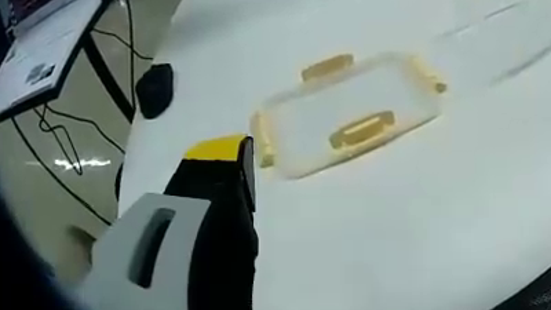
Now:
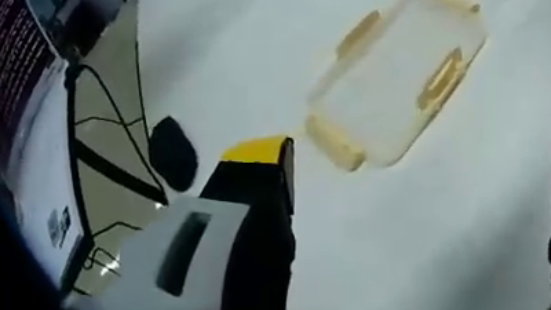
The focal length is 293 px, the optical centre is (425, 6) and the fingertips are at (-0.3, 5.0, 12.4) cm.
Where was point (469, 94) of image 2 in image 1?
[390, 154]
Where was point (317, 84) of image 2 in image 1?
[278, 94]
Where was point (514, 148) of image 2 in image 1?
[404, 215]
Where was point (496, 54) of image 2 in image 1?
[434, 133]
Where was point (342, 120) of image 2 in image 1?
[276, 128]
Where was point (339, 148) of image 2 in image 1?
[261, 144]
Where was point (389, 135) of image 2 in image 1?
[302, 156]
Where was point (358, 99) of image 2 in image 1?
[299, 119]
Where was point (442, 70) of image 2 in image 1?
[364, 123]
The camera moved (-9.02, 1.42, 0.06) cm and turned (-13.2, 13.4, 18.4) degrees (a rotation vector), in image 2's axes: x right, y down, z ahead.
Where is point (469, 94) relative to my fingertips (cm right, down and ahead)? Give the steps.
Same point in image 1: (390, 154)
Lens distortion: large, but it has little effect on this depth
With the camera's turn undone = (390, 154) rotated by (13.2, -13.4, -18.4) degrees = (361, 95)
Shift in x = 361 − 469 = -108 px
Pixels from centre = 361 − 425 = -64 px
Depth = (focal length × move right − pixels from centre × move ahead) / shift = (293 × (-9.02) − (-64) × 0.06) / (-108) = (-2642.86 − (-3.84)) / (-108) = -2639.02 / (-108) = 24.4 cm
Right of the camera ≈ 3.8 cm
Down from the camera ≈ 7.6 cm
Offset = (right, down, depth) − fingertips = (3.8, 7.6, 24.4) − (-0.3, 5.0, 12.4) = (4.1, 2.6, 12.0) cm
If I closed now, would that point be between the fingertips? no
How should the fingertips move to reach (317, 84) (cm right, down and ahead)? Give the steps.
Same point in image 1: (278, 94)
Lens distortion: too large to triangulate
Depth by eye ≈ 26.9 cm
Right of the camera ≈ -10.7 cm
Down from the camera ≈ 7.7 cm
Offset = (right, down, depth) − fingertips = (-10.7, 7.7, 26.9) − (-0.3, 5.0, 12.4) = (-10.4, 2.7, 14.5) cm
If I closed now, would that point be between the fingertips? no
